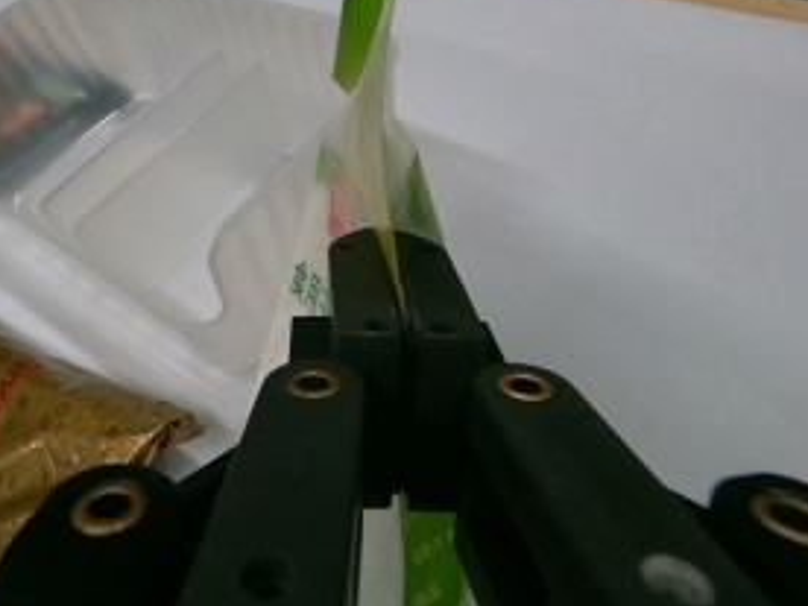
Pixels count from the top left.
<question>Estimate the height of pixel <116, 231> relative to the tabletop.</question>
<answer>4.6 centimeters</answer>
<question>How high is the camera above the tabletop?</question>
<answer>24.2 centimeters</answer>
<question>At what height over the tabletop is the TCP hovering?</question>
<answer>14.8 centimeters</answer>
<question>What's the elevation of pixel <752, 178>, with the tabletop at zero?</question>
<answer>0.0 centimeters</answer>
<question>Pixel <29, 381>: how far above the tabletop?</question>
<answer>3.5 centimeters</answer>
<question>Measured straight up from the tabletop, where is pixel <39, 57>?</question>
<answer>5.9 centimeters</answer>
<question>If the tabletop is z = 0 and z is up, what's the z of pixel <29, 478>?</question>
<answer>2.9 centimeters</answer>
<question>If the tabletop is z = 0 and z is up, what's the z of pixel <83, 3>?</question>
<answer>7.2 centimeters</answer>
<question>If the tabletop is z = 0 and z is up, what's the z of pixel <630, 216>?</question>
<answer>0.0 centimeters</answer>
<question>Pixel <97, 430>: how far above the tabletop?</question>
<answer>3.6 centimeters</answer>
